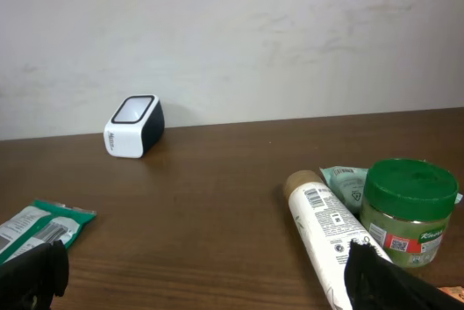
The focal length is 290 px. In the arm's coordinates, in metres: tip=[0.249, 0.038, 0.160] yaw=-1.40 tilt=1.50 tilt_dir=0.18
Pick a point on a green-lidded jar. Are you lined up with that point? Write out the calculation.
Green-lidded jar: at (407, 211)
Going straight down, the gripper lands: below the picture
Gap right in the picture ≈ 0.156 m
Gap up in the picture ≈ 0.117 m
Picture right, in the arm's axes = (cos(yaw), sin(yaw)) = (cos(-1.40), sin(-1.40)) = (0.170, -0.985)
Picture up, in the arm's axes = (-sin(yaw), cos(yaw)) = (0.985, 0.170)
Move = gap right * picture right + gap up * picture up = 0.156 * (0.170, -0.985) + 0.117 * (0.985, 0.170) = (0.142, -0.134) m
Goal = tip + move = (0.249, 0.038) + (0.142, -0.134) = (0.391, -0.096) m
Length of the move = sqrt(0.142^2 + (-0.134)^2) = 0.195 m
Lined up (within 0.02 m)? 0.195 >= 0.02, so no
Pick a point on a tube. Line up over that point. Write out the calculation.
Tube: at (328, 232)
Going straight down, the gripper lands: below the picture
Gap right in the picture ≈ 0.097 m
Gap up in the picture ≈ 0.124 m
Picture right, in the arm's axes = (cos(yaw), sin(yaw)) = (cos(-1.40), sin(-1.40)) = (0.170, -0.985)
Picture up, in the arm's axes = (-sin(yaw), cos(yaw)) = (0.985, 0.170)
Move = gap right * picture right + gap up * picture up = 0.097 * (0.170, -0.985) + 0.124 * (0.985, 0.170) = (0.139, -0.074) m
Goal = tip + move = (0.249, 0.038) + (0.139, -0.074) = (0.388, -0.036) m
Length of the move = sqrt(0.139^2 + (-0.074)^2) = 0.157 m
Lined up already (within 0.02 m)? 0.157 >= 0.02, so no
